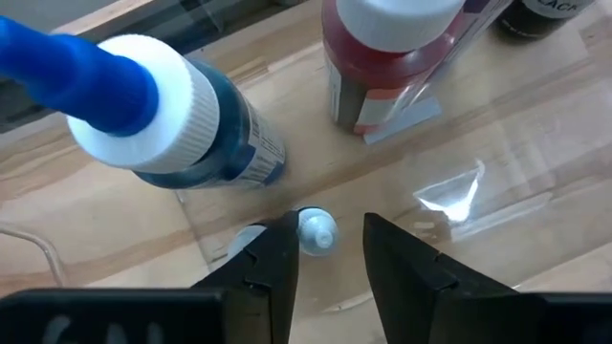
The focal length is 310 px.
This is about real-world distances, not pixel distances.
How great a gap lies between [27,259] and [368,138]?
0.636 ft

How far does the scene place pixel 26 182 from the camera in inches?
6.64

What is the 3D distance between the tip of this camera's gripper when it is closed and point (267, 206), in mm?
55

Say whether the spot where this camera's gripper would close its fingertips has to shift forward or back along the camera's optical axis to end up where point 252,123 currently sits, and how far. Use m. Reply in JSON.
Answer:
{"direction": "back", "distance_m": 0.019}

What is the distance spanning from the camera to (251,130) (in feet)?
0.29

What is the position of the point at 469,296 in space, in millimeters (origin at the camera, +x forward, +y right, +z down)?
(52, 27, 20)

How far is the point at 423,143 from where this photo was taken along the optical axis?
15.0 centimetres

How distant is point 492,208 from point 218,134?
0.13 meters

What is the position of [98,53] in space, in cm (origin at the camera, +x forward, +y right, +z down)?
(4.8, -3.3, -1.9)

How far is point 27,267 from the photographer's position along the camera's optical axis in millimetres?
166

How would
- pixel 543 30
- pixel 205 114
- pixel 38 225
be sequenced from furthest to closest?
1. pixel 38 225
2. pixel 543 30
3. pixel 205 114

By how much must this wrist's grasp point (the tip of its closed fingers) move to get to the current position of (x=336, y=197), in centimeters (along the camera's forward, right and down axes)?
(4.3, 0.3, -0.8)

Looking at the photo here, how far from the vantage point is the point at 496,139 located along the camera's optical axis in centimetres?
14.7

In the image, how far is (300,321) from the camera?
5.95 inches

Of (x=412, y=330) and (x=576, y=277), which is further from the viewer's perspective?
(x=576, y=277)

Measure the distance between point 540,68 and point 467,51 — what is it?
0.04 m

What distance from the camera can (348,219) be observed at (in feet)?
0.50

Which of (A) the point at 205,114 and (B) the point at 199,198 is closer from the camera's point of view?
(A) the point at 205,114

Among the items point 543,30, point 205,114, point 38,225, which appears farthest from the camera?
point 38,225

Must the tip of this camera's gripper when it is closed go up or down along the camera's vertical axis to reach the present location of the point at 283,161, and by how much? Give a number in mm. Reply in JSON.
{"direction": "up", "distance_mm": 26}

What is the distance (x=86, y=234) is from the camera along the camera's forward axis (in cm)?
16.4

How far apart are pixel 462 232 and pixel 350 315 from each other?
2.63 inches

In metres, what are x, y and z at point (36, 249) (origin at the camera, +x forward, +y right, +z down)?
(0.166, -0.147, 0.040)

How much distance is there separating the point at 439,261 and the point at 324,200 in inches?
3.35

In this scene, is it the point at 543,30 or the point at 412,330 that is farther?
the point at 543,30

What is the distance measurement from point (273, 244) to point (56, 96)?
0.172ft

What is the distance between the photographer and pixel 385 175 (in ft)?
0.50
